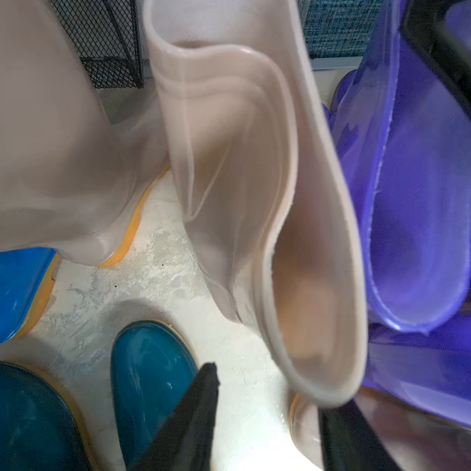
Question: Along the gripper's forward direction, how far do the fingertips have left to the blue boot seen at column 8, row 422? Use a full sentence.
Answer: Looking down the gripper's axis, the fingertips are behind the blue boot seen at column 8, row 422 by 7.3 centimetres.

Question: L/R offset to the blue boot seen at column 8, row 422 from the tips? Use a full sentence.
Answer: To line the gripper up with the blue boot seen at column 8, row 422, it needs to move 23.2 centimetres left.

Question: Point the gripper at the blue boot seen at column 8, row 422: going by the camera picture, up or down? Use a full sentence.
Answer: Per the wrist feed, pointing the jaws at the blue boot seen at column 8, row 422 needs a move down.

